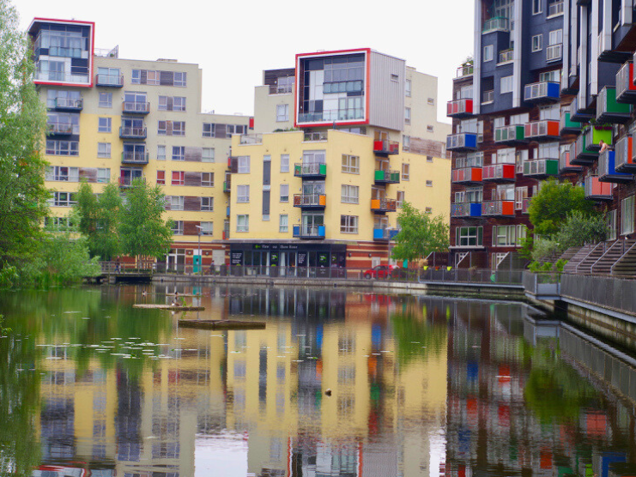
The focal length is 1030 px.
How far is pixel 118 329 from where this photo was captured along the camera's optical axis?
105 ft

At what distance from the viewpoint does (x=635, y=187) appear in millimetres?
45524

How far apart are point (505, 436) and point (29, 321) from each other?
24.6 meters

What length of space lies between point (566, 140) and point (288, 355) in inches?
2283

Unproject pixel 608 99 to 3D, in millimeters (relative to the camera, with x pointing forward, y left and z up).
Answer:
(45809, -13089, 6296)

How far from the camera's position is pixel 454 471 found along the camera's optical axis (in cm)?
1134

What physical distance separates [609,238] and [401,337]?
2704 centimetres

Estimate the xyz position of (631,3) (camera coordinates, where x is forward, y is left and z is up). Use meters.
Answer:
(39.27, -12.14, 9.14)

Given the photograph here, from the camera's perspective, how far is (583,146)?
56.3 metres

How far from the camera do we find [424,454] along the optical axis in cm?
1238

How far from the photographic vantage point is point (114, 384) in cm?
1841

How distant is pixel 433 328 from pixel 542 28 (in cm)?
4841

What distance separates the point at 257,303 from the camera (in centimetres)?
5340

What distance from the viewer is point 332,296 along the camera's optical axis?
66138 millimetres

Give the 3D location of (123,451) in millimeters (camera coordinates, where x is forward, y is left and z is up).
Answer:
(12318, 2294, -2517)

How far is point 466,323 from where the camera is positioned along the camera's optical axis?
127 feet

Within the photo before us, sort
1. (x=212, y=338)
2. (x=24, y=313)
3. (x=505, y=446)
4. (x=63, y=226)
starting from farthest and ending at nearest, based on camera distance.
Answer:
(x=63, y=226) > (x=24, y=313) > (x=212, y=338) > (x=505, y=446)

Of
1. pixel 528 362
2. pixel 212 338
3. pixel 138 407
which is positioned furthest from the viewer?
pixel 212 338

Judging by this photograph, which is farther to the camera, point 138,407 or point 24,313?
point 24,313

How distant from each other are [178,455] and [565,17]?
184ft

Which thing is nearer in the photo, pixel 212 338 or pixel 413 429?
pixel 413 429

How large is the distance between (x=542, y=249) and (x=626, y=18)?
23.0m

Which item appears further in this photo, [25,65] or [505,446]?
[25,65]
